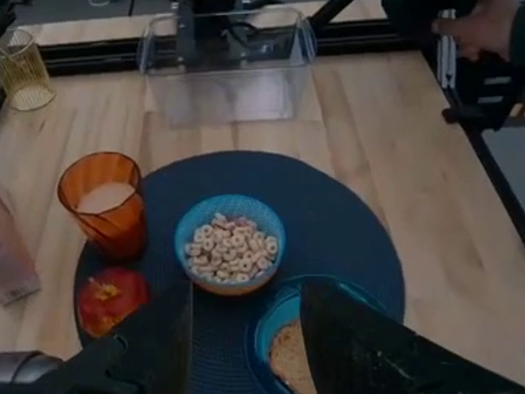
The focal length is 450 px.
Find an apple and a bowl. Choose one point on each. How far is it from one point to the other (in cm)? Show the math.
Apple: at (115, 291), depth: about 42.8 cm
Bowl: at (233, 205), depth: about 52.6 cm
Gap across the image: about 14.7 cm
Depth gap = 52.6 - 42.8 = 9.8 cm
Total distance = sqrt(gap across the image^2 + depth gap^2) = sqrt(14.7^2 + 9.8^2) = 17.7 cm
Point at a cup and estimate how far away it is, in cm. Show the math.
Pixel: (99, 181)
Edges: (95, 153), (107, 256)
Size in the image = sqrt((107 - 95)^2 + (256 - 153)^2) = 104 px
True size: about 12.1 cm
Distance from the camera = focal length * true size / size in the image = 450 * 12.1 / 104 = 52.4 cm
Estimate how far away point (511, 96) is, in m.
0.832
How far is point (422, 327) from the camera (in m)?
0.473
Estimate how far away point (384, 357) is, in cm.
6.7
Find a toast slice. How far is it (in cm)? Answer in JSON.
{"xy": [288, 360], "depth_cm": 45.1}
